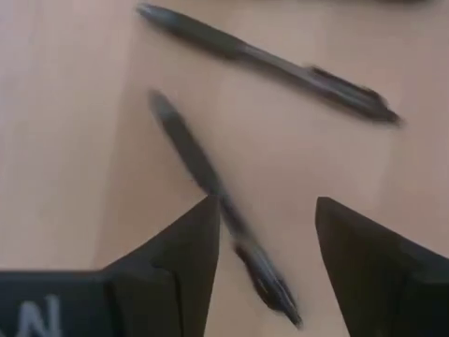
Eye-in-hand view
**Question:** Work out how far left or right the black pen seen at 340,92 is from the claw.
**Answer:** 4.2 centimeters to the right

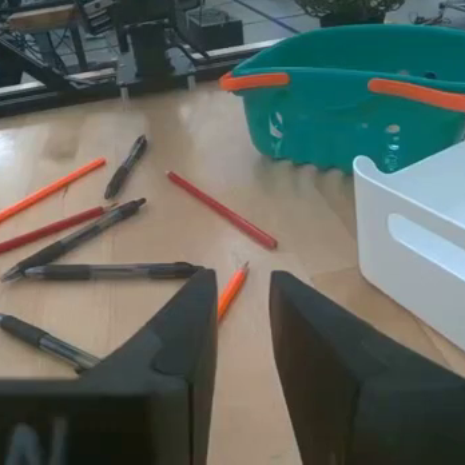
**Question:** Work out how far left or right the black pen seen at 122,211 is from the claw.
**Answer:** 8.6 centimeters to the left

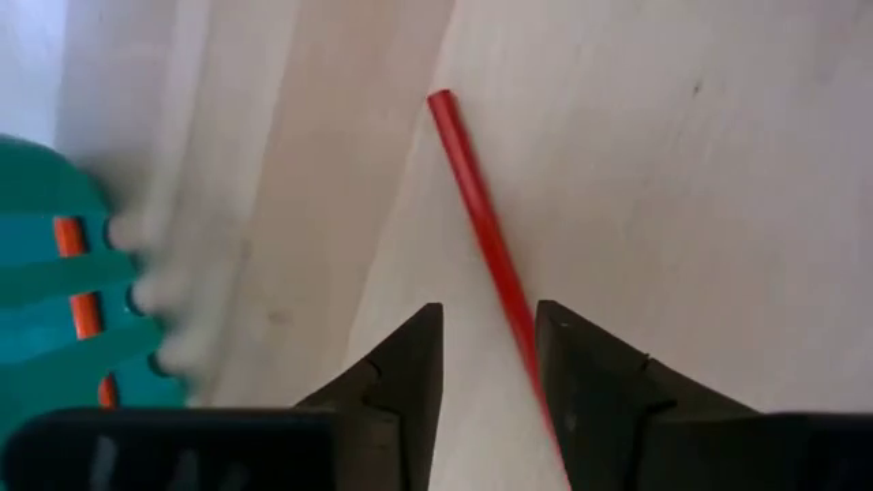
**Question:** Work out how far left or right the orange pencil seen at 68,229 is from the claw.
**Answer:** 15.1 centimeters to the left

